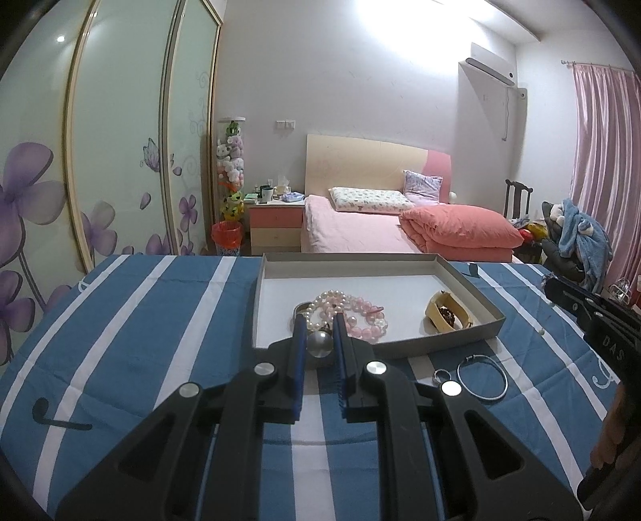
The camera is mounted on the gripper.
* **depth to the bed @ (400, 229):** 1.594 meters
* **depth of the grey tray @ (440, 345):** 0.250 meters
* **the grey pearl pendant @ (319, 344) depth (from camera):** 0.121 meters
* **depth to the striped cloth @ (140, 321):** 0.262 meters
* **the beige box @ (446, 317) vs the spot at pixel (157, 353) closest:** the spot at pixel (157, 353)
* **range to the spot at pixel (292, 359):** 0.085 meters
